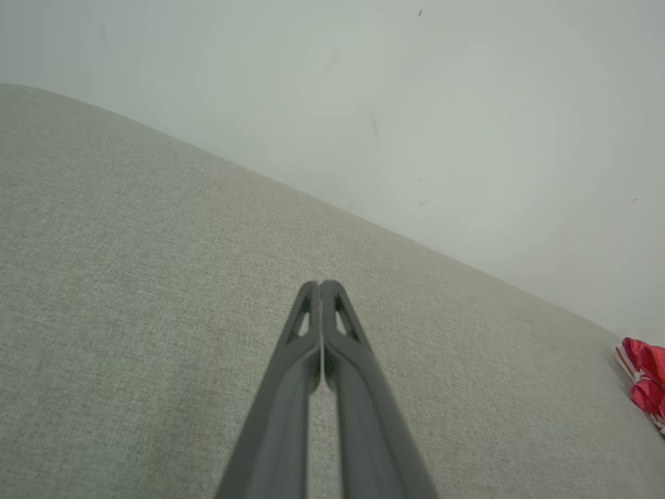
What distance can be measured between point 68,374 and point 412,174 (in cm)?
57.8

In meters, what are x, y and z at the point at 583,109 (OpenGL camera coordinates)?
(0.417, 0.234, -0.575)

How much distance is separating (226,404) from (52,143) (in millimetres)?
253

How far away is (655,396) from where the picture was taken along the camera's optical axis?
1.288 feet

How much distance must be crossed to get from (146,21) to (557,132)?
676 millimetres

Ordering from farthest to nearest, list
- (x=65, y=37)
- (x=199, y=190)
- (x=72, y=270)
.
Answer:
(x=65, y=37) > (x=199, y=190) > (x=72, y=270)

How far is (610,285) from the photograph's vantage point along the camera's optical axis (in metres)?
0.825

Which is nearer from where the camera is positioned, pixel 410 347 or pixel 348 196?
pixel 410 347

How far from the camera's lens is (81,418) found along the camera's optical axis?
0.133m

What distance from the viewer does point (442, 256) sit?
45.4 cm

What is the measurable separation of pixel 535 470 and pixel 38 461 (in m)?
0.278

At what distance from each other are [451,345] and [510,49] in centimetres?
47.4

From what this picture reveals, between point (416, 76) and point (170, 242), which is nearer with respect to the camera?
point (170, 242)

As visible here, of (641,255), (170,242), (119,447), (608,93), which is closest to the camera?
(119,447)

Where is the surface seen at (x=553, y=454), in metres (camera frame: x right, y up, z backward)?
(0.159, -0.148, -0.253)

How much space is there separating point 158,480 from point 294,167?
521 millimetres

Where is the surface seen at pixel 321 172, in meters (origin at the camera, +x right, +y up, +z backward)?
(-0.022, 0.138, -0.606)

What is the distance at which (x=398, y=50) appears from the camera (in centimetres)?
50.3

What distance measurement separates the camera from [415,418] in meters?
0.209

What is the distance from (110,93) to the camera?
50.2 cm

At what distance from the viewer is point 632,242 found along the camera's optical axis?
0.754 meters

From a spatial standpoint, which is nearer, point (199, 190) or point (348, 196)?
point (199, 190)

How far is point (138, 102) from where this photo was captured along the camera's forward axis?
1.686 ft
